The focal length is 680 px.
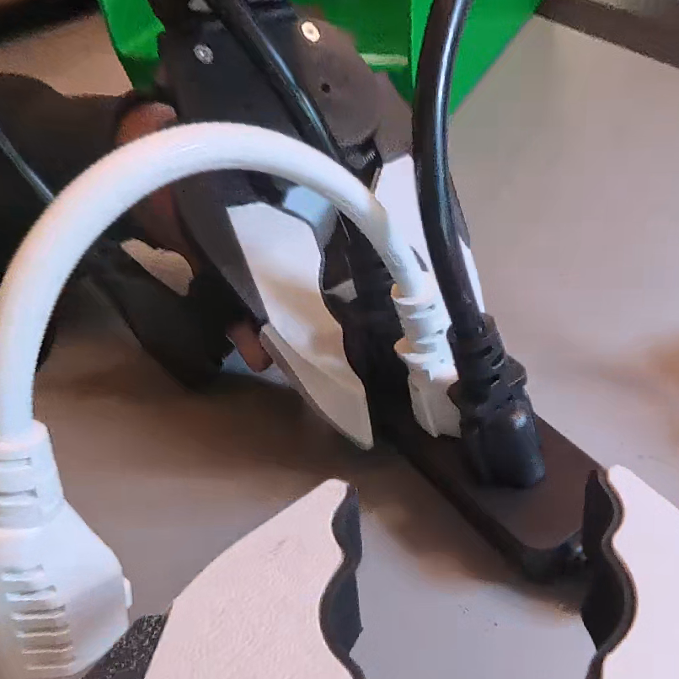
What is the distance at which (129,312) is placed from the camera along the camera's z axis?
1.010ft

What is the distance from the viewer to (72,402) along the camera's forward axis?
33.8cm

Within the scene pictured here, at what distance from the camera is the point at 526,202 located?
38.2 centimetres

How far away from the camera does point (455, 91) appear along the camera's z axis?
0.47m
